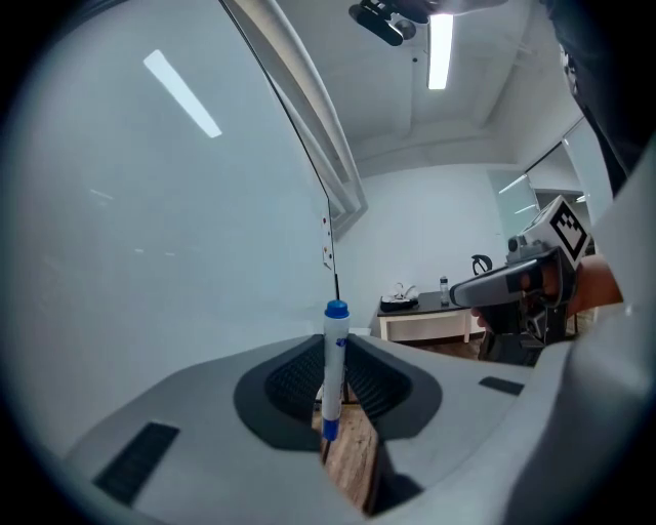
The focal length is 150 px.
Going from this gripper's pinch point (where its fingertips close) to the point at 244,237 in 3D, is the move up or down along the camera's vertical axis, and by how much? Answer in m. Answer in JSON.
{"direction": "up", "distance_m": 0.091}

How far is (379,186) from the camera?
6.907ft

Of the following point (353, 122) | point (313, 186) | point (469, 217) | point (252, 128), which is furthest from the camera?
point (353, 122)

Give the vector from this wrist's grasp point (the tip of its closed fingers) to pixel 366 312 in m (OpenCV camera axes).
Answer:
(0.492, 0.660, 1.933)

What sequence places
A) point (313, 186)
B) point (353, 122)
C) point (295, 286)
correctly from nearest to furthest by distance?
point (295, 286)
point (313, 186)
point (353, 122)

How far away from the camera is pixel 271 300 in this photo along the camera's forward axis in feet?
0.955

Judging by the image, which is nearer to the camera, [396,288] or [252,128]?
[252,128]

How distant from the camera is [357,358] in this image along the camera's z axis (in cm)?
9.3

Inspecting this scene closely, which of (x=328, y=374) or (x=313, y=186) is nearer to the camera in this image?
(x=328, y=374)

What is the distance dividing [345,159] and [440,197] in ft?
5.084

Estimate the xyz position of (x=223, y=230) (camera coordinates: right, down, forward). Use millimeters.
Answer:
(-147, -42, 188)

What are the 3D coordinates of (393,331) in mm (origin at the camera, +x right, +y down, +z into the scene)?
(881, 998, 1970)

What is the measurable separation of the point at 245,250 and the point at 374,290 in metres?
1.991

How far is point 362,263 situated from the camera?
2117 mm

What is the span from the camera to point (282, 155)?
0.384 metres

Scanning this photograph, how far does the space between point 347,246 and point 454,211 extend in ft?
5.160

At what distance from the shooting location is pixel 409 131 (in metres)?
1.969

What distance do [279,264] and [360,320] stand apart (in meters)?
1.982

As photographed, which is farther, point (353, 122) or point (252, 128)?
point (353, 122)

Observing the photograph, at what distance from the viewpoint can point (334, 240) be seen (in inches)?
89.90

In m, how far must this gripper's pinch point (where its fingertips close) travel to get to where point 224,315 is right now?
0.162

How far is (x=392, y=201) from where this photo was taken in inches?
79.76

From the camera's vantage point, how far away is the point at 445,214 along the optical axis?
175.7 centimetres

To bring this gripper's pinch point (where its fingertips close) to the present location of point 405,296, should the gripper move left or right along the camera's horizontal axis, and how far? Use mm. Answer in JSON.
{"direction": "right", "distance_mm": 839}

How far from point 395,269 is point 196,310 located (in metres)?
2.084

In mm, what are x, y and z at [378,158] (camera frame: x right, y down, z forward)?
(770, -1622, 2138)

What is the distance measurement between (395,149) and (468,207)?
142.0 cm
